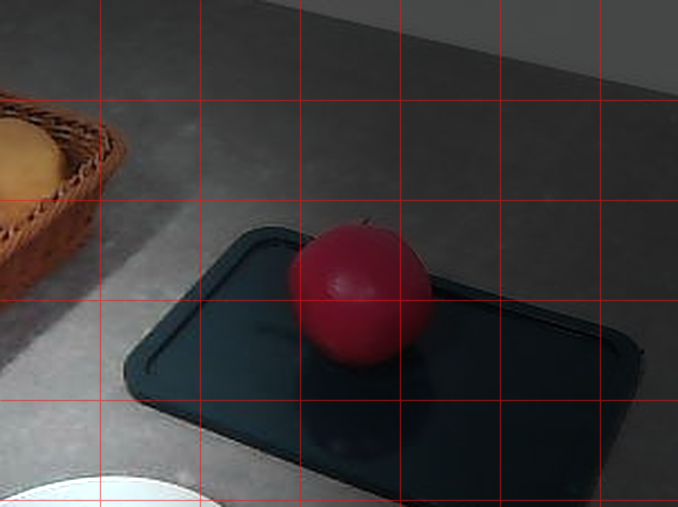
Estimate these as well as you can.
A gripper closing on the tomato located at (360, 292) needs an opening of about 0.074 m.
